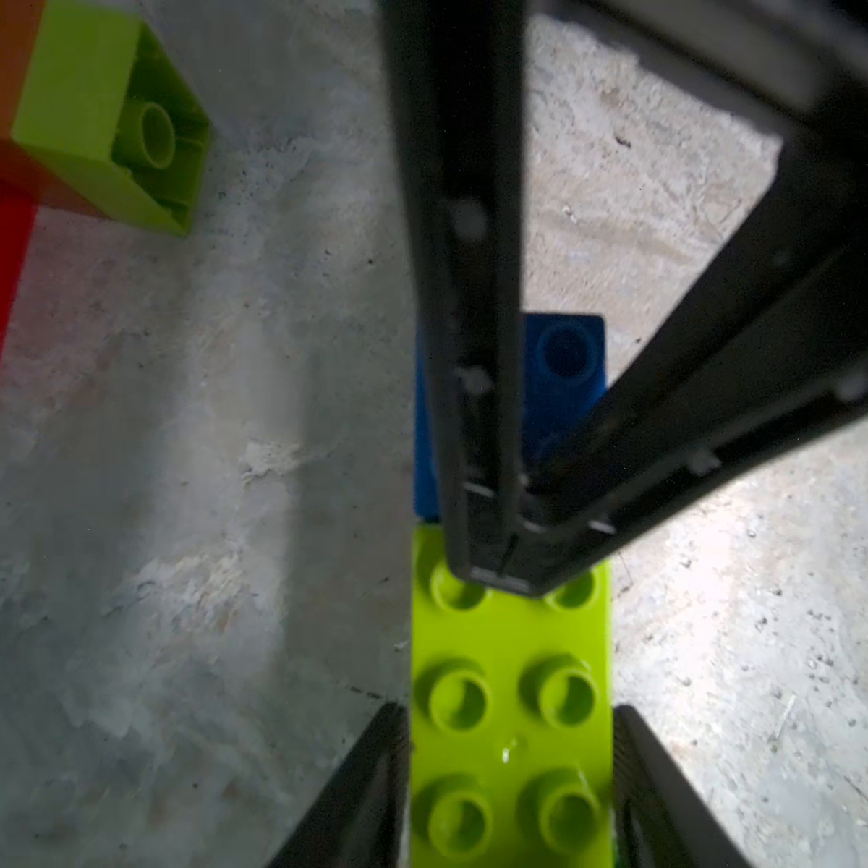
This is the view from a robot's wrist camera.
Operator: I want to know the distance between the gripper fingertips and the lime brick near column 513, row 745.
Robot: 20 millimeters.
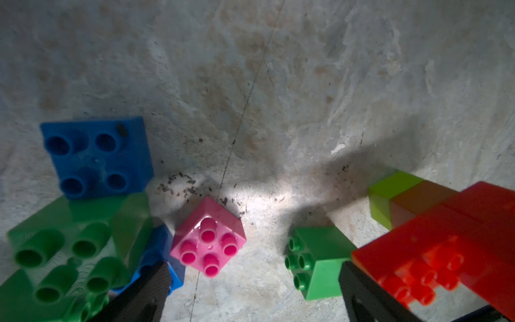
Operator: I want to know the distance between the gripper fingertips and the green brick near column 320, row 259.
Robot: 48 millimeters.
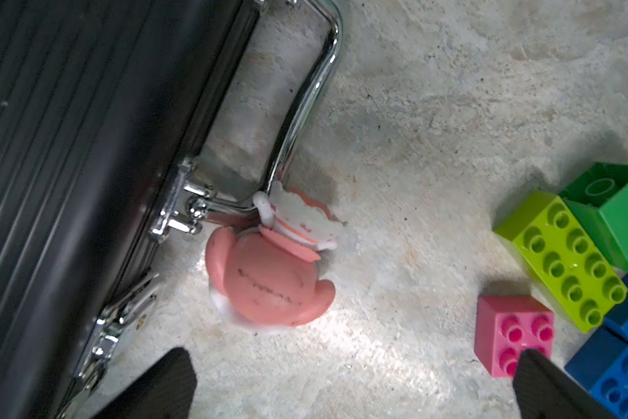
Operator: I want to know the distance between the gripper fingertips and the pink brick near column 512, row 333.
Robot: 109 millimeters.
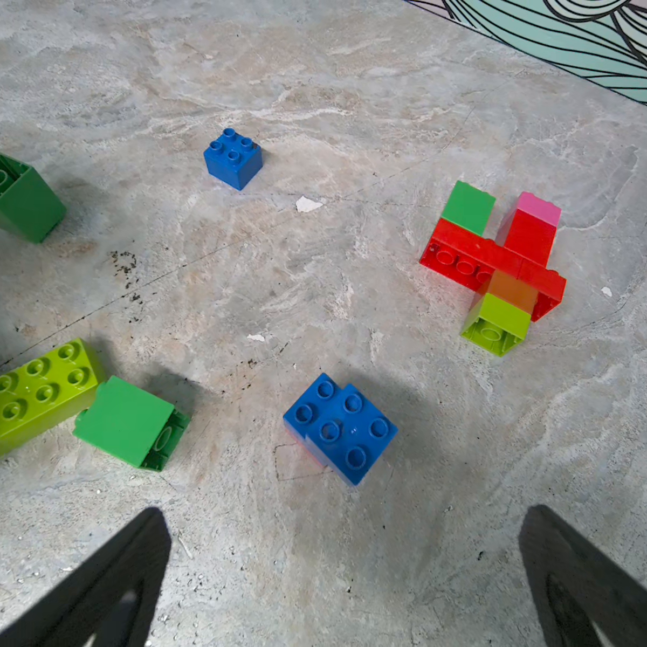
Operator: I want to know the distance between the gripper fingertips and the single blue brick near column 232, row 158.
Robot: 261 millimeters.
